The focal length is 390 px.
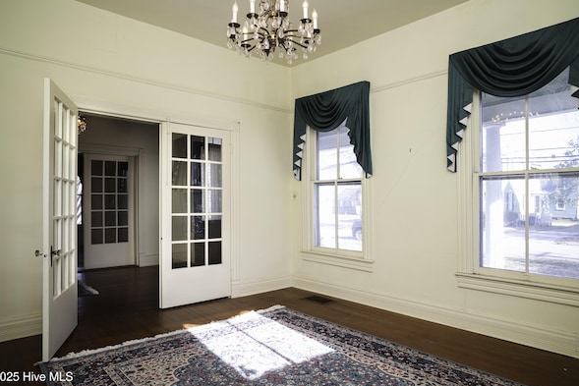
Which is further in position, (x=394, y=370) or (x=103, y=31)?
(x=103, y=31)

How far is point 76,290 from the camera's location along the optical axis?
4.07m

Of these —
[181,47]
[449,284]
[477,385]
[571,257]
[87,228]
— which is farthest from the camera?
[87,228]

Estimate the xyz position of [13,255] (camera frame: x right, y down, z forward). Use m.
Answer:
(-2.60, 0.59, 3.78)

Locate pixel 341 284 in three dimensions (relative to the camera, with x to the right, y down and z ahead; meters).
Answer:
(0.71, 1.23, 5.32)

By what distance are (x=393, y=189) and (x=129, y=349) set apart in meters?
3.23

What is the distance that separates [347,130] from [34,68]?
142 inches

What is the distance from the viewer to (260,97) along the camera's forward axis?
5.75 m

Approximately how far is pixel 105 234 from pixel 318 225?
473cm

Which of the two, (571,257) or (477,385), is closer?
(477,385)

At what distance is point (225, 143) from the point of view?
5.38 m

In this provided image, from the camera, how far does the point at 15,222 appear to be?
3790mm

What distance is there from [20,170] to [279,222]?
130 inches

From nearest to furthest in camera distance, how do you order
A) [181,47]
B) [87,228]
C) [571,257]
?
[571,257] < [181,47] < [87,228]

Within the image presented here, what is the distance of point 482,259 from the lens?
393 cm

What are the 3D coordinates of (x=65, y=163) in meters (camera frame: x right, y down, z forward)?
(-2.12, -0.28, 3.77)

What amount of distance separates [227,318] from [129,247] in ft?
15.3

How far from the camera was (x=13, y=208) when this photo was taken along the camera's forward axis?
3.78 metres

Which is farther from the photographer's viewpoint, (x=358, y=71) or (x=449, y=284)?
(x=358, y=71)

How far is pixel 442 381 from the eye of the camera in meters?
2.84

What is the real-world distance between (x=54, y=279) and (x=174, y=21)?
121 inches

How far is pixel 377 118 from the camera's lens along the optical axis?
191 inches

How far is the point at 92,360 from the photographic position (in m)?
3.27
